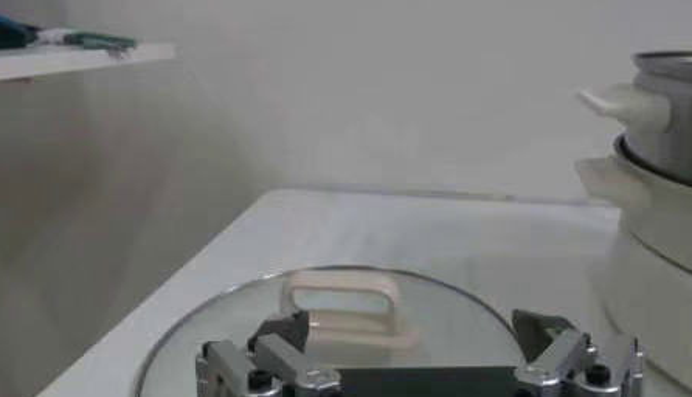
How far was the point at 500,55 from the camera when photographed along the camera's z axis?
67.1cm

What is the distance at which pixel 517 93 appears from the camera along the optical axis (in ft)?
2.23

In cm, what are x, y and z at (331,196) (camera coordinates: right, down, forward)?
(-2.0, -0.3, 76.8)

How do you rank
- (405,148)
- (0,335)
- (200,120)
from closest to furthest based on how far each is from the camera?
(405,148) < (200,120) < (0,335)

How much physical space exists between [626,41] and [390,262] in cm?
41.6

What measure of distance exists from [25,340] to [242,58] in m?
0.76

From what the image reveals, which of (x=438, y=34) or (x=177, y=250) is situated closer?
(x=438, y=34)

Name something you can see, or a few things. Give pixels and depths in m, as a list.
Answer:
- handle (346, 303): 0.403 m

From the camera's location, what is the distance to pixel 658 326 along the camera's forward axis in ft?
1.14

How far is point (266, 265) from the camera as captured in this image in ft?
1.83

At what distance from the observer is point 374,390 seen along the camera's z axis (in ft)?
0.53

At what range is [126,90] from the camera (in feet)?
2.71

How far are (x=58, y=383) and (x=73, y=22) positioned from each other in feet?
2.06

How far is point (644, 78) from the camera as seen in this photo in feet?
1.15

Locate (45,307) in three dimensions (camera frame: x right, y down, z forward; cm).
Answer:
(-57.6, 21.1, 102.0)

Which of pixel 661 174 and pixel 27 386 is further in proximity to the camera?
pixel 27 386

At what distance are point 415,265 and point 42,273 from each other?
2.571ft

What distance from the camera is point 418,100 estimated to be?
71.8 centimetres
